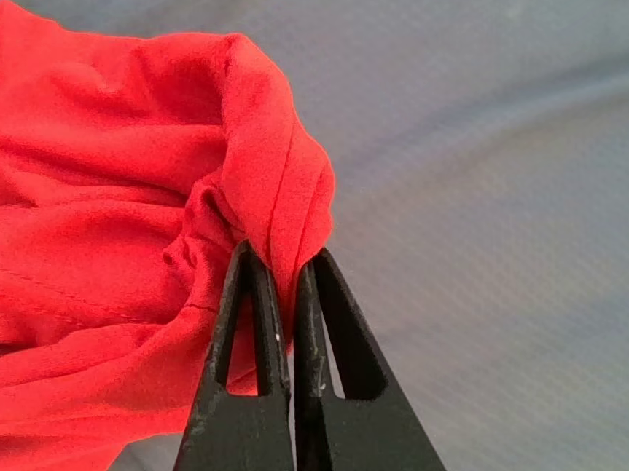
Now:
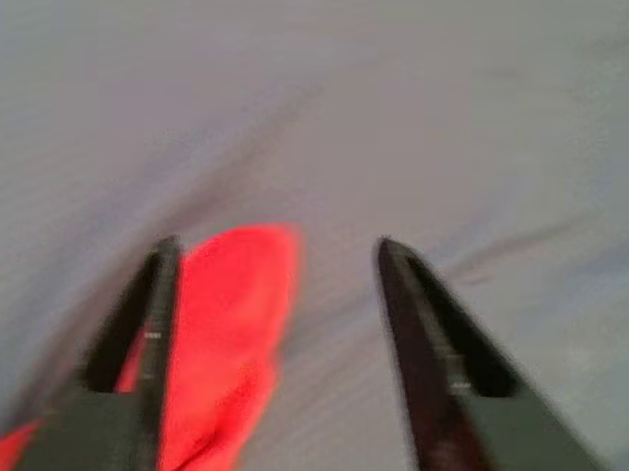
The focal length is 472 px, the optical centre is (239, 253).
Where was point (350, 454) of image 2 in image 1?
[289, 32]
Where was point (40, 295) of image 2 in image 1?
out of view
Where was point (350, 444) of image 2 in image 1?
[289, 22]
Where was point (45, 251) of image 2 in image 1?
out of view
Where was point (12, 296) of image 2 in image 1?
out of view
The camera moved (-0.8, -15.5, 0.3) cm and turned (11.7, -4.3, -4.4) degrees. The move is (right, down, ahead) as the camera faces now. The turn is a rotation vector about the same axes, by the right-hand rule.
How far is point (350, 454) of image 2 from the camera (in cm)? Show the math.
Match in image 1: (289, 32)
Lens distortion: small
Without the rotation = (289, 32) rotated by (-11.7, 4.3, 4.4) degrees = (333, 144)
Shift in y = 144 - 454 = -310 px
Pixels from centre = 144 - 253 = -109 px
Depth = (focal length * move down - pixels from centre * move ahead) / shift = (472 * (-15.5) - (-109) * 0.3) / (-310) = (-7316 - (-32.7)) / (-310) = -7283.3 / (-310) = 23.5 cm
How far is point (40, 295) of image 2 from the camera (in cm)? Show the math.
Match in image 1: out of view, so can't triangulate
Depth by eye: about 21.8 cm
